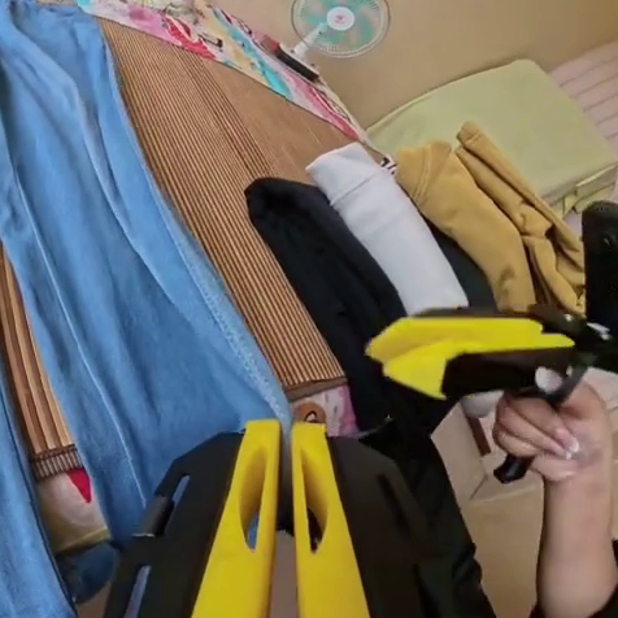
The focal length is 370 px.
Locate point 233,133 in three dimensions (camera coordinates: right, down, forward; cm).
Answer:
(-12.3, -31.0, 61.5)

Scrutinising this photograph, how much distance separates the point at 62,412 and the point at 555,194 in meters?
2.357

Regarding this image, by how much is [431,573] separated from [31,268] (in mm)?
281

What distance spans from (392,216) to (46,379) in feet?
1.280

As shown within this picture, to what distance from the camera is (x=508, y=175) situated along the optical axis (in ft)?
1.420

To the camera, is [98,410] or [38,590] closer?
[38,590]

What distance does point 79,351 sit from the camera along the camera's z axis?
203 millimetres

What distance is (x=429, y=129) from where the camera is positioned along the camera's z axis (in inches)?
80.81

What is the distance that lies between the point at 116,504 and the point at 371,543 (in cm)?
17.6

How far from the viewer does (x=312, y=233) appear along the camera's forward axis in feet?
1.514

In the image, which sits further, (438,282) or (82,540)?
(438,282)

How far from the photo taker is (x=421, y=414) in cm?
44.1

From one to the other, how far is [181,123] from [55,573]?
22.31 inches

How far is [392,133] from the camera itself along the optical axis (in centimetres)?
214.7

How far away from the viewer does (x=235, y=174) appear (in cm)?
53.0

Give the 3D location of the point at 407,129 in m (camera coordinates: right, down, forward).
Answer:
(0.570, -1.097, 2.107)

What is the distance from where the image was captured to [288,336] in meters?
0.399

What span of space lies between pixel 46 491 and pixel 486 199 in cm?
51.8

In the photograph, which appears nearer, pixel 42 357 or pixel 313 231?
pixel 42 357

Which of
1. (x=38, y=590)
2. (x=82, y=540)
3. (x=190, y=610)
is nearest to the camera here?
(x=190, y=610)

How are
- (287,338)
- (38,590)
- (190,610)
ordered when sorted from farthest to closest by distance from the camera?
1. (287,338)
2. (38,590)
3. (190,610)

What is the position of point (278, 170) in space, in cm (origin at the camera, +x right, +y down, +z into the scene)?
(-5.0, -24.5, 64.2)

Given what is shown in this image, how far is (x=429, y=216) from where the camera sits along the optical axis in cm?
45.7
